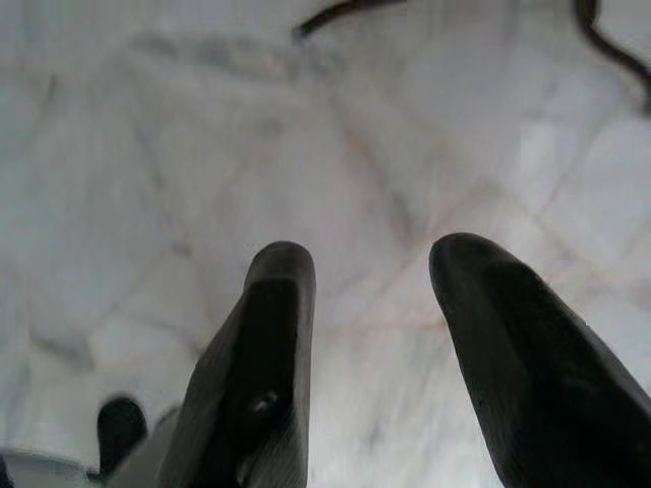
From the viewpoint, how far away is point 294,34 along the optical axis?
2.466ft

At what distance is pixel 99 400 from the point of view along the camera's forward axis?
2.085ft

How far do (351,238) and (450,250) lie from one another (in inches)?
22.50

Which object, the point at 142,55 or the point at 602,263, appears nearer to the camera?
the point at 602,263

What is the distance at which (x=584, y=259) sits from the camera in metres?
0.65

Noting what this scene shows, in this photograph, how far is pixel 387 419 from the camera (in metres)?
0.62

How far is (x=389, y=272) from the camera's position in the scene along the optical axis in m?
0.66

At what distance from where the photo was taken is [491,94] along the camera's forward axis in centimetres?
77.8

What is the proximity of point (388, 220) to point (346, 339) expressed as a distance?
0.20 meters

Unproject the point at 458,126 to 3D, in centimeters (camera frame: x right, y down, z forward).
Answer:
(24.8, -20.2, 74.0)

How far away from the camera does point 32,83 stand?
79.1 centimetres

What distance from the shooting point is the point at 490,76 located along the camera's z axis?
79.0 centimetres

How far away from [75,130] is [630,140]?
3.326 ft

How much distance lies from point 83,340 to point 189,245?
0.22m

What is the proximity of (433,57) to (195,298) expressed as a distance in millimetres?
625

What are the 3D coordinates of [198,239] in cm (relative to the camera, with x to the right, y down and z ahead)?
(-19.8, 0.2, 66.7)

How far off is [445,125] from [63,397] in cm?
77.5

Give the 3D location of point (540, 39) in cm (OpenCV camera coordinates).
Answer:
(43.8, -39.7, 81.0)

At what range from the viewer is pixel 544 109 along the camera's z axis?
0.77 meters
